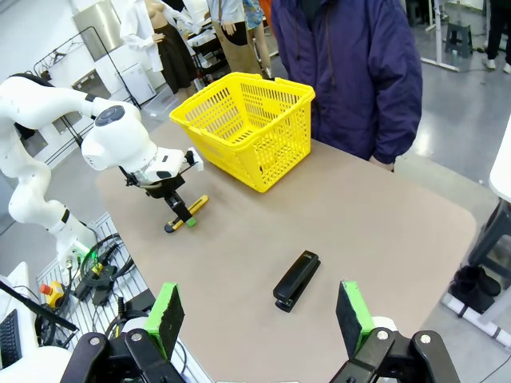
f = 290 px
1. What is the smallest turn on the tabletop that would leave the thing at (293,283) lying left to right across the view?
50 degrees.
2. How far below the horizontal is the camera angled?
43 degrees.
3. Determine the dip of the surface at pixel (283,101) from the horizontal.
81 degrees.
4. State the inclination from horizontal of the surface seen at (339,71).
81 degrees.
